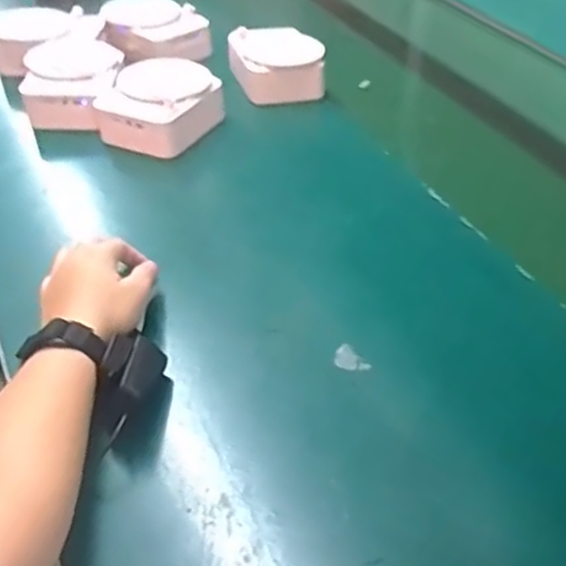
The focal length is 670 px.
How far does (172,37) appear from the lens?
0.98 metres

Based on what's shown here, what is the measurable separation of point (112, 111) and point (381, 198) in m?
0.31

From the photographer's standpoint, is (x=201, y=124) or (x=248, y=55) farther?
(x=248, y=55)

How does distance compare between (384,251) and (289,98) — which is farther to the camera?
(289,98)

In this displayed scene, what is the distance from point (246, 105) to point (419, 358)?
485mm

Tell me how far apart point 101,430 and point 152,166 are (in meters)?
0.44

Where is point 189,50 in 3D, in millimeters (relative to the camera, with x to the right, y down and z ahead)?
(-119, -302, 983)

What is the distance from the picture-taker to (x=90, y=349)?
0.47m

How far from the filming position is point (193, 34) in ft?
3.22

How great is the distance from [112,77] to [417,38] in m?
0.72

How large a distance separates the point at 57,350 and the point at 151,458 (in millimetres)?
95

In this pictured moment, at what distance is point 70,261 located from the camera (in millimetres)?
561

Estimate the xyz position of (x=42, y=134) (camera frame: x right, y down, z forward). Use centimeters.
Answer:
(-26.2, -15.5, 81.5)

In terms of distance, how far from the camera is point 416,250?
2.102ft

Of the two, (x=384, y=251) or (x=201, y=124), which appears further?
(x=201, y=124)

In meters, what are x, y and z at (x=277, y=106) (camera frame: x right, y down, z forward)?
(-0.002, -0.213, 0.891)

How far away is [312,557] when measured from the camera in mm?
453

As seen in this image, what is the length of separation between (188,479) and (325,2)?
71.62 inches

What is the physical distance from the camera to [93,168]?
834 mm

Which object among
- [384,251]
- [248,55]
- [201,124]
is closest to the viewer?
[384,251]

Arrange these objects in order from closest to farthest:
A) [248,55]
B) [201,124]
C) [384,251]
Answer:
1. [384,251]
2. [201,124]
3. [248,55]

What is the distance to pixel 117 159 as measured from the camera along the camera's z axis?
2.692 feet

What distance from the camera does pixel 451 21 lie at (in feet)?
4.23
